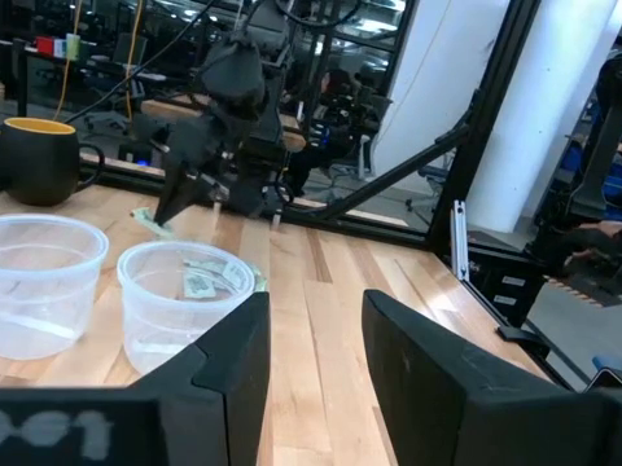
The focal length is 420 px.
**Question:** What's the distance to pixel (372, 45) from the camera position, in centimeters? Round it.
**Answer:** Roughly 333 cm

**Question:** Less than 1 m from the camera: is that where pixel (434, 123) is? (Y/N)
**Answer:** N

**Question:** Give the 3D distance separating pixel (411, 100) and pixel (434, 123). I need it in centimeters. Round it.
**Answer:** Roughly 25 cm

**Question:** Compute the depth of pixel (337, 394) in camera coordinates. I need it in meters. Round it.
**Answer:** Roughly 0.36 m

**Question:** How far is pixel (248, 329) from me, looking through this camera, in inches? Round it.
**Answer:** Roughly 3 in

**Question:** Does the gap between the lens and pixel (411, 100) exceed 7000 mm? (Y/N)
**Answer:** N

